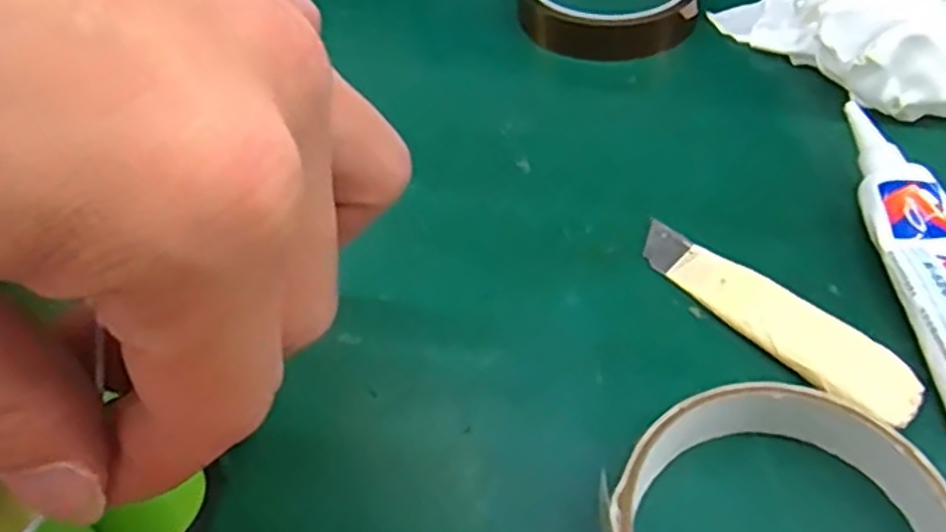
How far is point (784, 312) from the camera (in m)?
0.253
